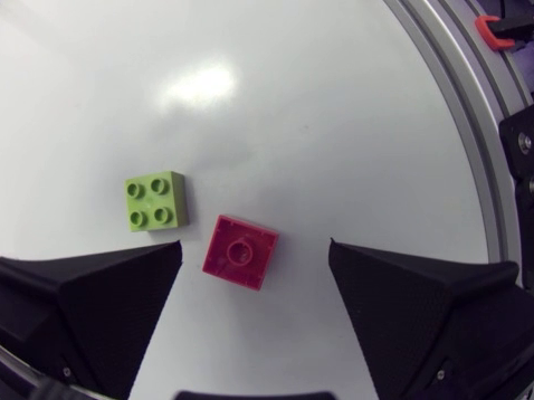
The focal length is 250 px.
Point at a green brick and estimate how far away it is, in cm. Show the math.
Location: (155, 201)
Opposite edges: (153, 173), (158, 229)
Size in the image = √((158 - 153)² + (229 - 173)²) = 56 px
Actual size ≈ 3.1 cm
Distance = focal length · actual size / size in the image = 250 · 3.1 / 56 = 13.8 cm
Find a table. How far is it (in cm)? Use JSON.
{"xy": [244, 102], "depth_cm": 15.3}
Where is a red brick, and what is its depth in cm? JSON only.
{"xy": [240, 251], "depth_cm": 12.9}
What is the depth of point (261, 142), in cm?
15.0
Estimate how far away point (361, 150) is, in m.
0.144
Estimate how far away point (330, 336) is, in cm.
13.6
